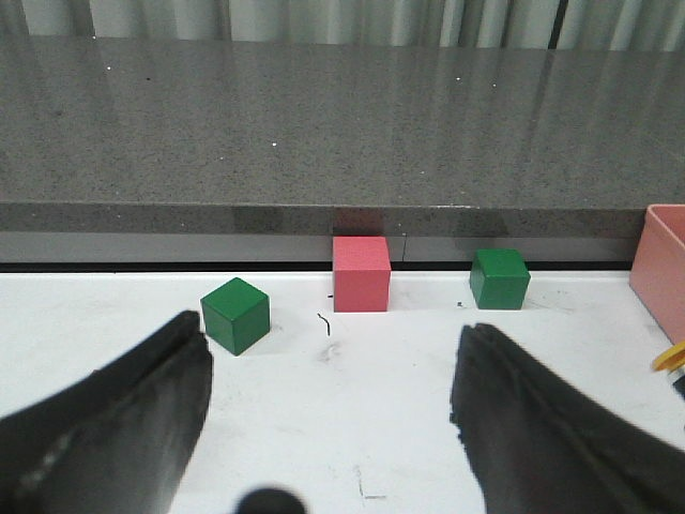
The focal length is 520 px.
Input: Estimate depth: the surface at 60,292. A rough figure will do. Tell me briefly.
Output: Depth: 59 cm.
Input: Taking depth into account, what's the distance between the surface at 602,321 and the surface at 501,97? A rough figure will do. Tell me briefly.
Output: Somewhere around 43 cm.
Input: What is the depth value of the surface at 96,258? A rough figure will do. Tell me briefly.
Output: About 62 cm from the camera.
